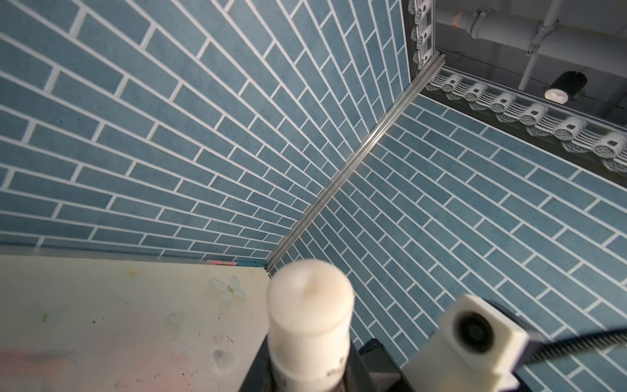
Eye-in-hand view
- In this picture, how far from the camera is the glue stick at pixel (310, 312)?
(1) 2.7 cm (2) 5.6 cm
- 2
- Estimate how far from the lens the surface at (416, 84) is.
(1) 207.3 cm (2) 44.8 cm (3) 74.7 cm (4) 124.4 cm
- 3
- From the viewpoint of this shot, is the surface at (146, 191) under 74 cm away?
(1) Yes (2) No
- 1
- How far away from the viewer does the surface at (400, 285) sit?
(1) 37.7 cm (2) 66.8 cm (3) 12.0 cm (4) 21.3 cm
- 2
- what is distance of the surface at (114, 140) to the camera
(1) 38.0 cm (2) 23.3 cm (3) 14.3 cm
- 1
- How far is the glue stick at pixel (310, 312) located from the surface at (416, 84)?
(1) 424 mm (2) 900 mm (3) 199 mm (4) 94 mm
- 2
